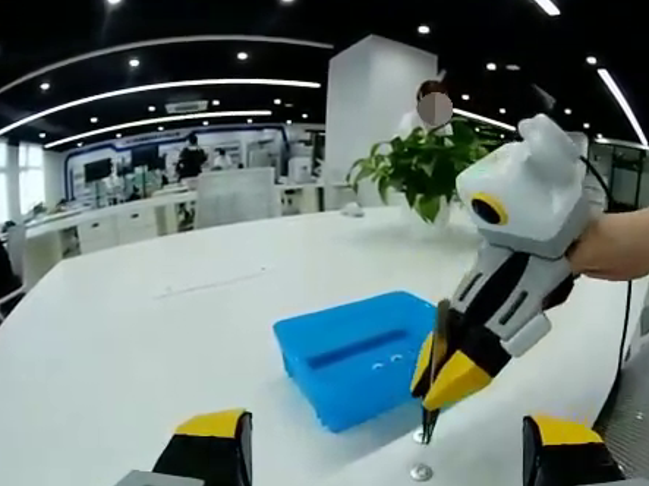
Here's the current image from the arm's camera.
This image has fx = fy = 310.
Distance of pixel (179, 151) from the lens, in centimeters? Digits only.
460.7
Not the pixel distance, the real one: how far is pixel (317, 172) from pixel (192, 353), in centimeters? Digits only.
335.3
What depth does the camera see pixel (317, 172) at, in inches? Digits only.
139.8
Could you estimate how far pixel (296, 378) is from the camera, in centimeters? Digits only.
27.0
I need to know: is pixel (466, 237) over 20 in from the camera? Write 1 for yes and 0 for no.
1
